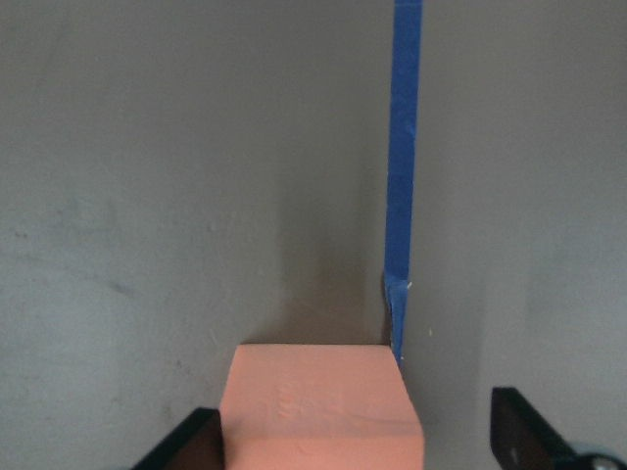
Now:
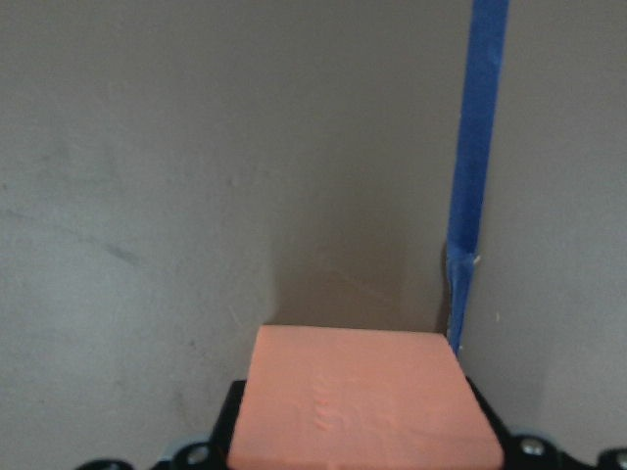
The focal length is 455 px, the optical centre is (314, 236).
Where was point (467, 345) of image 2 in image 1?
[408, 355]
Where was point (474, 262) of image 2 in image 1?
[408, 287]
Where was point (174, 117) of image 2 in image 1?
[164, 179]
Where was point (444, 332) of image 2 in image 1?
[388, 345]
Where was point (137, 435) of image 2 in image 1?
[131, 446]
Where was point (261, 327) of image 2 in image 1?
[237, 346]
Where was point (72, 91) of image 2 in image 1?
[83, 160]
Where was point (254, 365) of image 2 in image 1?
[231, 375]
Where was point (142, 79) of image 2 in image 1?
[139, 150]
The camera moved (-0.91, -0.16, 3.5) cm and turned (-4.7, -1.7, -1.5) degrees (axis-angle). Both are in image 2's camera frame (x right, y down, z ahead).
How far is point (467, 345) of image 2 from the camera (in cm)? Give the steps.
Same point in image 1: (408, 355)
Lens distortion: small
With the camera's turn undone = (408, 355) rotated by (4.7, 1.7, 1.5) degrees = (418, 319)
Parallax in x = 418 - 467 = -49 px
Pixels from centre = 418 - 314 = 104 px
Depth = (focal length · move right - pixels from centre · move ahead) / parallax = (455 · (-0.91) - 104 · 3.5) / (-49) = (-414.05 - 364) / (-49) = -778.05 / (-49) = 15.9 cm
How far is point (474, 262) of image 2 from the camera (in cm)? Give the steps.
Same point in image 1: (408, 287)
Lens distortion: small
With the camera's turn undone = (408, 287) rotated by (4.7, 1.7, 1.5) degrees = (421, 252)
Parallax in x = 421 - 474 = -53 px
Pixels from centre = 421 - 314 = 107 px
Depth = (focal length · move right - pixels from centre · move ahead) / parallax = (455 · (-0.91) - 107 · 3.5) / (-53) = (-414.05 - 374.5) / (-53) = -788.55 / (-53) = 14.9 cm
